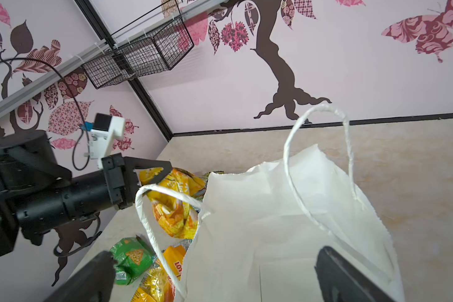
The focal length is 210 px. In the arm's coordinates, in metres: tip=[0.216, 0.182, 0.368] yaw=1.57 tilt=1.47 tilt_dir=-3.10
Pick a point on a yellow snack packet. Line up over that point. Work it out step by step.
Yellow snack packet: pixel (176, 216)
Going straight down, the gripper lands: below the image
Offset right in the image ≈ -0.138 m
Offset up in the image ≈ 0.178 m
Image right, in the arm's axes = (cos(yaw), sin(yaw)) = (cos(1.57), sin(1.57)) = (0.001, 1.000)
Image up, in the arm's axes = (-sin(yaw), cos(yaw)) = (-1.000, 0.001)
Move = offset right · image right + offset up · image up = -0.138 · (0.001, 1.000) + 0.178 · (-1.000, 0.001) = (-0.178, -0.138) m
New position = tip + move = (0.216, 0.182) + (-0.178, -0.138) = (0.038, 0.044) m
Distance to move = √((-0.178)² + (-0.138)²) = 0.225 m
Lined up before the move (within 0.02 m)? 0.225 ≥ 0.02, so no
